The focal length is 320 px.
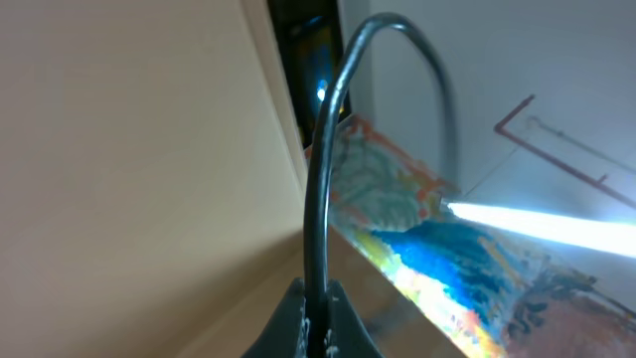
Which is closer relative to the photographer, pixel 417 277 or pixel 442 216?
pixel 417 277

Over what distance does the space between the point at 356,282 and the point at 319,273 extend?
920 millimetres

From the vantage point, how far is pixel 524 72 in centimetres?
123.2

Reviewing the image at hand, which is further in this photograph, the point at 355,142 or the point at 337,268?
the point at 355,142

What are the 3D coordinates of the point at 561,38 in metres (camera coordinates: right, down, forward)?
(0.804, -0.469, 1.057)

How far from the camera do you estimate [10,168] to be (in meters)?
0.350

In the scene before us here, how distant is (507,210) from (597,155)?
0.641 metres

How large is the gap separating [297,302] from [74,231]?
51.2 centimetres

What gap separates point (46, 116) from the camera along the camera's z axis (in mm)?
342

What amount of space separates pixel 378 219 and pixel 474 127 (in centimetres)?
91.3

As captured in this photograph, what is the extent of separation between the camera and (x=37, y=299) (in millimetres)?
489

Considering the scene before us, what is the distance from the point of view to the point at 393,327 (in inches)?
34.40

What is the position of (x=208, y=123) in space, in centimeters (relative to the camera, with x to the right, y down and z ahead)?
(-16.9, -8.5, 48.9)

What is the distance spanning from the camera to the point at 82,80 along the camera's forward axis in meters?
0.343

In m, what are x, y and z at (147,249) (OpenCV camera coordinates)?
(-0.305, 0.123, 0.570)

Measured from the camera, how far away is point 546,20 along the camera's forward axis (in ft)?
3.475

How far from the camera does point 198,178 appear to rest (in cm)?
54.3

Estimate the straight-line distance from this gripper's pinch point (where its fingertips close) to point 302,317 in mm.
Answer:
26

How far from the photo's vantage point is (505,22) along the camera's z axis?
1.162 metres

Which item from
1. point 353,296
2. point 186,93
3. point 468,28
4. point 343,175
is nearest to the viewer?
point 186,93

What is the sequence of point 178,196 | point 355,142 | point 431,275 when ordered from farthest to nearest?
point 355,142, point 431,275, point 178,196

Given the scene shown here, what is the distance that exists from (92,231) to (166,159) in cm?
15.2

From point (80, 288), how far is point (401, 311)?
0.747m

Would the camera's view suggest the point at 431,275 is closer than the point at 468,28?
No

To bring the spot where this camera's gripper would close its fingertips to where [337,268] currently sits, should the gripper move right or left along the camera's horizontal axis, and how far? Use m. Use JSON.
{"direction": "right", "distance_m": 0.056}

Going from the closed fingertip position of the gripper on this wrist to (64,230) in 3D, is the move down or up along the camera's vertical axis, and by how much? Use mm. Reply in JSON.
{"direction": "down", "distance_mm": 36}

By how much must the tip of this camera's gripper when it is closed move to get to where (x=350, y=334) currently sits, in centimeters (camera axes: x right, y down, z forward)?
(0.7, -0.4, -3.4)
